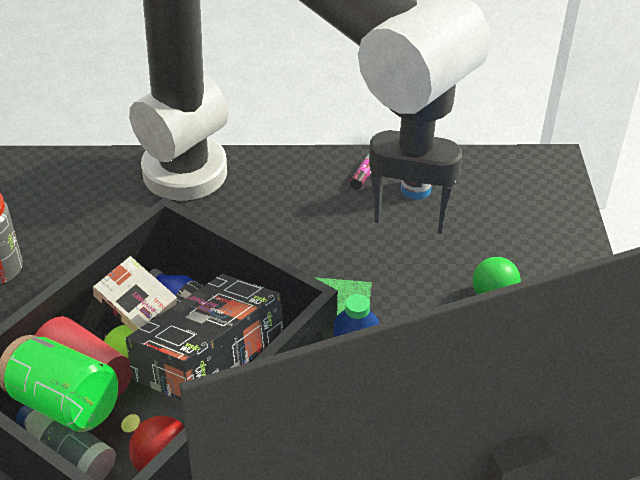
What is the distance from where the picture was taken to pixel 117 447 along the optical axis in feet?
4.18

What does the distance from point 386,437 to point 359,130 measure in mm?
2018

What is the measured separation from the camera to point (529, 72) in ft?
9.95

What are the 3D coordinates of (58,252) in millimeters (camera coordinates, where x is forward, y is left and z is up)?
(1526, 390, -19)

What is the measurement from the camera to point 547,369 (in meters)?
0.89

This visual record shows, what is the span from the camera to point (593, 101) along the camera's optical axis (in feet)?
7.76

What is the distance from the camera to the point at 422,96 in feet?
3.65

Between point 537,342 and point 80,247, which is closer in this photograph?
point 537,342

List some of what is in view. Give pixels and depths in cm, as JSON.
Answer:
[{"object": "jar", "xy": [58, 382], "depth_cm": 114.8}]

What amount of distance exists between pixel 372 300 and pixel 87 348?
41.7 cm

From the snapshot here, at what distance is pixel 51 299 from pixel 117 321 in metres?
0.14

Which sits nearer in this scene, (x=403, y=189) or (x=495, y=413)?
(x=495, y=413)

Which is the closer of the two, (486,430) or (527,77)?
(486,430)

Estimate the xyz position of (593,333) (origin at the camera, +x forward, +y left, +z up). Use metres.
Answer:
(0.878, -0.235, -0.080)

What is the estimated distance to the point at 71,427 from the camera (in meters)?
1.16

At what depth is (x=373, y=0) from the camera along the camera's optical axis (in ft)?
3.73

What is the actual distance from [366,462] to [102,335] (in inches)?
24.79

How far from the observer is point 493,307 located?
0.80 m
